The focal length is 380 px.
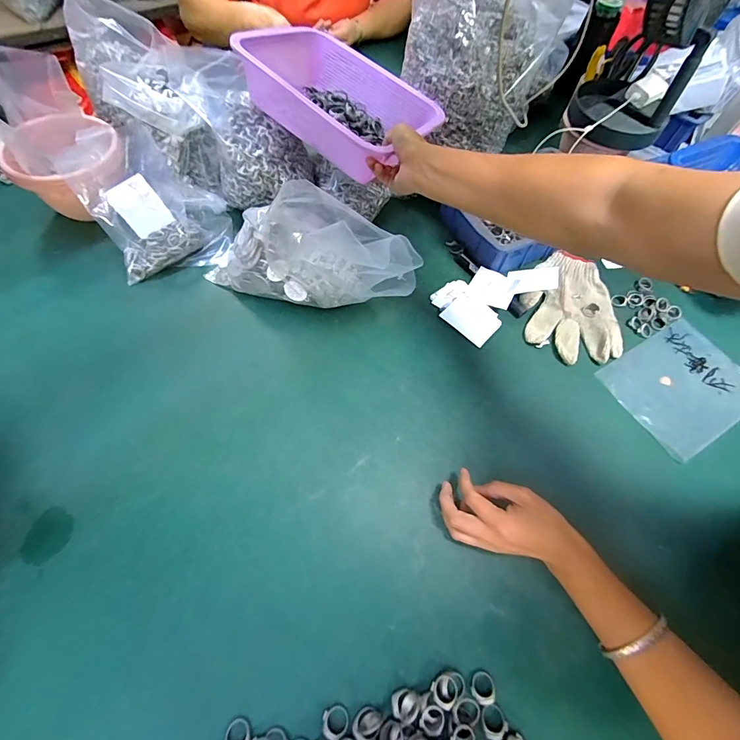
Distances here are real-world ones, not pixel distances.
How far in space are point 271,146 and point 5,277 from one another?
1.420 feet

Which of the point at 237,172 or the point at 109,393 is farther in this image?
the point at 237,172

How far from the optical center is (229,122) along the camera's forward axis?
1.766ft

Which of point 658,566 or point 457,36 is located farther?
point 457,36

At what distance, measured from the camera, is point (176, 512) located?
42.6 cm

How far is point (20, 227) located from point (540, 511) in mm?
834

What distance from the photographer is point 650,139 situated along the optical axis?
0.62 metres

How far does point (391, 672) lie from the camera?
365 millimetres

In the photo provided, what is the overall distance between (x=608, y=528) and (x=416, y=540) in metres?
0.22

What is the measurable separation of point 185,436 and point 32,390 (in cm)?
19.9

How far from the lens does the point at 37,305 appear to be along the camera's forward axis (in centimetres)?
52.4

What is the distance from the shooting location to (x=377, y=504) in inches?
17.15

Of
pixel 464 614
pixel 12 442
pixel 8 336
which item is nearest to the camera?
pixel 464 614

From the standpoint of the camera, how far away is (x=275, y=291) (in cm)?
53.2

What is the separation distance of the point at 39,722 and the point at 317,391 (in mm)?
385

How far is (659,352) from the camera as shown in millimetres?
549

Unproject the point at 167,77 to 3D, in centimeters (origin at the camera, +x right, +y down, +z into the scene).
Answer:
(-31.9, -46.5, 59.1)

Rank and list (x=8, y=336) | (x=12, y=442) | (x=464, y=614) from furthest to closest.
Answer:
(x=8, y=336)
(x=12, y=442)
(x=464, y=614)

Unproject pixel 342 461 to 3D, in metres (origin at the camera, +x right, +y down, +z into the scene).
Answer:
(-0.032, 0.109, 0.457)

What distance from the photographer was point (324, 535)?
0.42 meters

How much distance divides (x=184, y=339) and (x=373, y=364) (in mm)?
265

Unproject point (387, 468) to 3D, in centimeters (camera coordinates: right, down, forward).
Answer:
(2.2, 11.7, 45.7)
